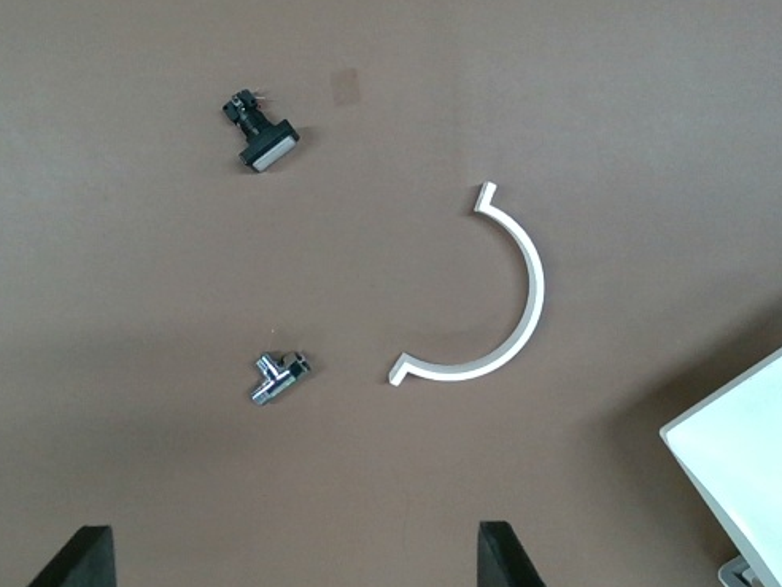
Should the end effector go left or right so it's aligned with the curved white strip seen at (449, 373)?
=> Right.
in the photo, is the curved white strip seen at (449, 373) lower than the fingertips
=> No.
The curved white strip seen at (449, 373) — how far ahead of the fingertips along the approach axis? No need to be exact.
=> 0.39 meters.
